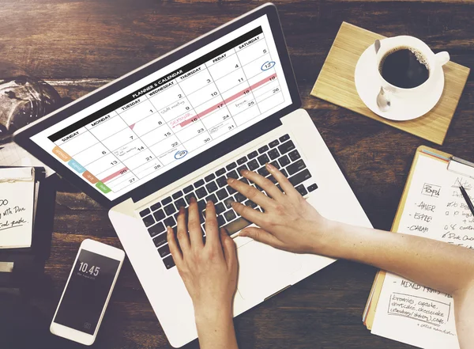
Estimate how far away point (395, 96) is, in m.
0.820
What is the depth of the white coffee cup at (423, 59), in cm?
74.9
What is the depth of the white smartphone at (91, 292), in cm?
83.6
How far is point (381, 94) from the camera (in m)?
0.809
